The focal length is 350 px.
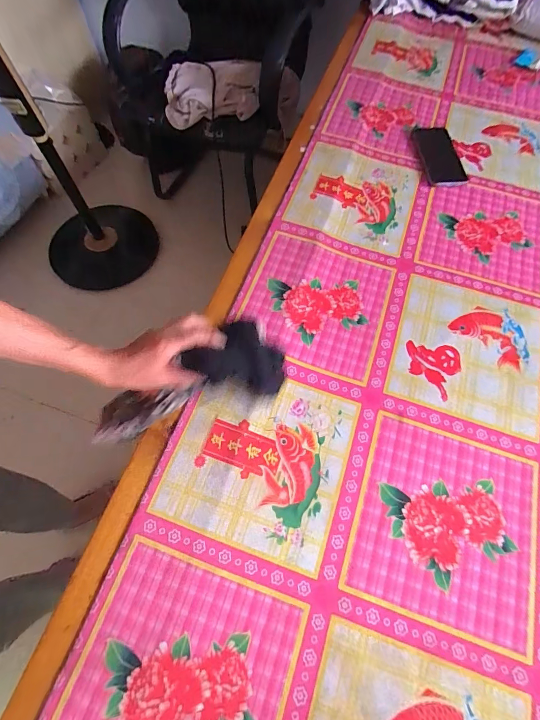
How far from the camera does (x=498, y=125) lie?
784 mm

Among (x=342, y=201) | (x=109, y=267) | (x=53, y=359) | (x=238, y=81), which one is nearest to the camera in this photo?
(x=53, y=359)

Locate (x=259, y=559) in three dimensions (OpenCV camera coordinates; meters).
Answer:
(-0.013, 0.242, 0.429)

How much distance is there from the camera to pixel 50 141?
1045 mm

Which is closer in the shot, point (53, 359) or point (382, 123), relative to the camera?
point (53, 359)

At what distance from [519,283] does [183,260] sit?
1.185 metres

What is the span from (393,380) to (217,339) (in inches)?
10.54

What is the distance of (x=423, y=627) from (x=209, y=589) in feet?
0.822

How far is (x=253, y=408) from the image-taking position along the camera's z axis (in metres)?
0.497

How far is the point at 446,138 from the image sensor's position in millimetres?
763

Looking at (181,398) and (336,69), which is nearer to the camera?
(181,398)

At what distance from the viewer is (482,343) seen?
557 millimetres

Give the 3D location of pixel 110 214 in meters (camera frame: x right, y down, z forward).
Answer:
(-0.656, -0.597, 1.458)

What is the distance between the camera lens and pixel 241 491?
1.498ft

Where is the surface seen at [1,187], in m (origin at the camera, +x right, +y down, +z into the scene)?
(-0.915, -0.586, 1.207)

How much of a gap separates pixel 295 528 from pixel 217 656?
0.510 ft

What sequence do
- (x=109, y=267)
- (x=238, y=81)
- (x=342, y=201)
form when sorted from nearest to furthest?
1. (x=342, y=201)
2. (x=238, y=81)
3. (x=109, y=267)

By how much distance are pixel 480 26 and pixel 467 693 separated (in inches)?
55.89

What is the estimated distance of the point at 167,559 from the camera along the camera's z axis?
0.423m

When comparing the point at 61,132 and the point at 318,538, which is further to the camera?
the point at 61,132

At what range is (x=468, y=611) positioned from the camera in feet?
1.354

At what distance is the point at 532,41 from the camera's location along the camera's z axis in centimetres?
93.1

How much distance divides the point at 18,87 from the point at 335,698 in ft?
4.318
